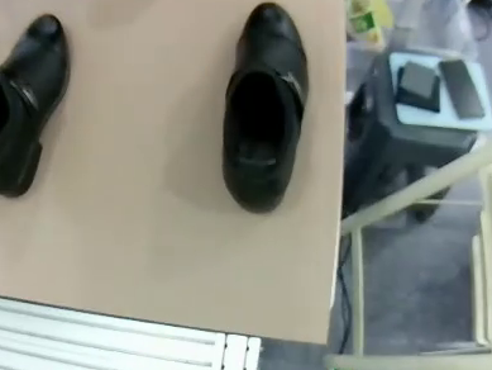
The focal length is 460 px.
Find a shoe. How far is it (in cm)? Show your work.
Location: (266, 96)
Endpoints: (226, 100), (301, 115)
Apparent span = √((301 − 226)² + (115 − 100)²) = 76 px
True span ≈ 7.7 cm
Depth = focal length × true span ÷ apparent span = 460 × 7.7 ÷ 76 = 46.6 cm
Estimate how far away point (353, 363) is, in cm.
112.7
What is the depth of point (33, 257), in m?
0.536
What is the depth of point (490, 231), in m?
0.713
